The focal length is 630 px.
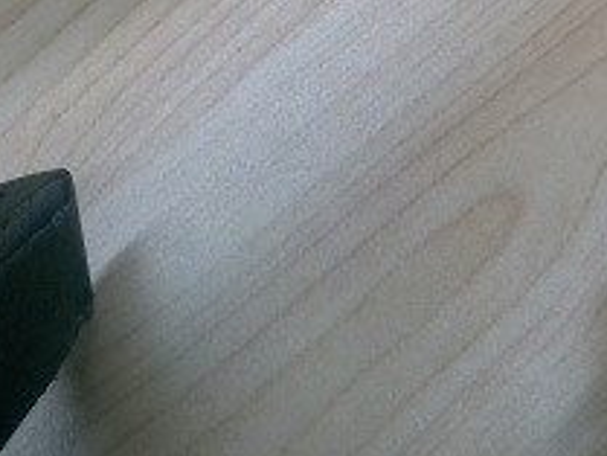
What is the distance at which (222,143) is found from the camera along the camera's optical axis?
10.7 centimetres

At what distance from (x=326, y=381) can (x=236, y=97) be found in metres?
0.051

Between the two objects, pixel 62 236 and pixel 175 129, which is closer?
pixel 62 236

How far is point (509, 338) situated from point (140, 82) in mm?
75

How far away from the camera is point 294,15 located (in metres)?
0.115

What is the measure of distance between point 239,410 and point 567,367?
0.048 metres

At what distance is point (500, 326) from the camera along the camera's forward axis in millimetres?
93

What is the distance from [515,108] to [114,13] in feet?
0.245

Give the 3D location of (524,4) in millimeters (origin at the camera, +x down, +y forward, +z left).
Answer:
(-42, 113, -41)

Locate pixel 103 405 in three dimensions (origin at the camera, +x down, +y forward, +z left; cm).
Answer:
(2.5, 9.4, 2.8)

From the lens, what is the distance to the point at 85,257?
9.5cm

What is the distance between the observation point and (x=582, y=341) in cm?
9.1

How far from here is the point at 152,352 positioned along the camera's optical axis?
96mm

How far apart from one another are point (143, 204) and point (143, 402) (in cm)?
3.1

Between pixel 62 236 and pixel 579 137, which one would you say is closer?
pixel 62 236

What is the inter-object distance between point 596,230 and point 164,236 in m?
0.069

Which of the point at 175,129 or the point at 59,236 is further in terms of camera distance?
the point at 175,129

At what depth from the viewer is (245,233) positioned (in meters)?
0.101

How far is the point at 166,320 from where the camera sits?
9.7 cm

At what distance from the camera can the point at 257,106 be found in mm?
109

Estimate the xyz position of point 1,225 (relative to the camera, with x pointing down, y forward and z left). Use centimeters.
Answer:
(0.0, 7.2, 3.3)
